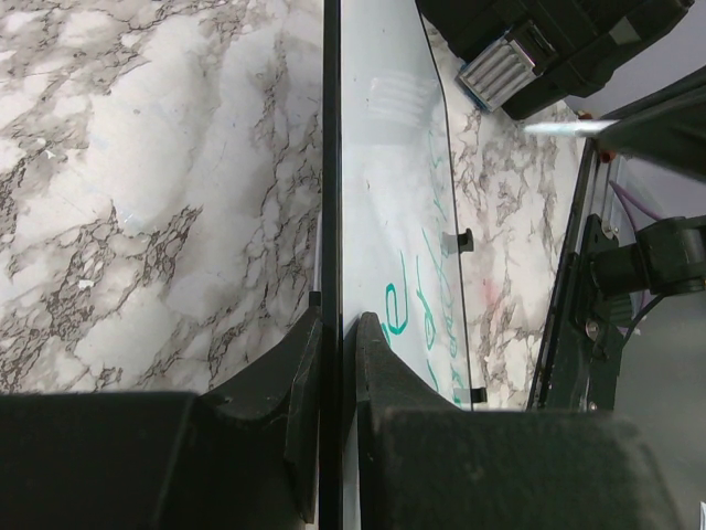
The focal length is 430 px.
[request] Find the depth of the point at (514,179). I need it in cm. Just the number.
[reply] 55.7
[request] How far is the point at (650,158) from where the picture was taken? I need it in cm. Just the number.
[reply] 26.4
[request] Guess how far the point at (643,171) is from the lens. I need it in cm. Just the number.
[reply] 78.4
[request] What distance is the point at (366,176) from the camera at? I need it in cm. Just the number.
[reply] 17.2
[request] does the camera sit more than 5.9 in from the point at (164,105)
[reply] yes
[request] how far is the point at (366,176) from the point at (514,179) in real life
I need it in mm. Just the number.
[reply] 441
